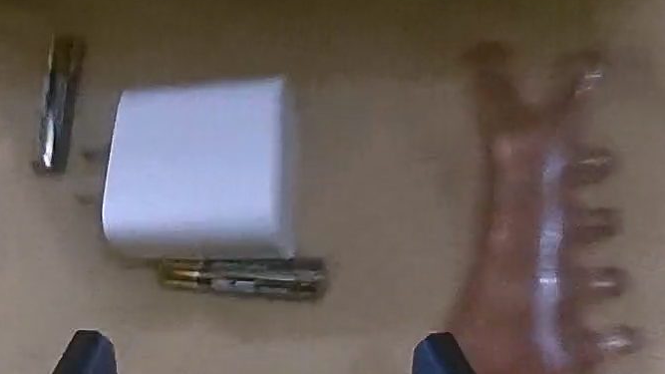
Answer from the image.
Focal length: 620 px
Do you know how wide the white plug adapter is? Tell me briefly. It measures about 4.3 centimetres.
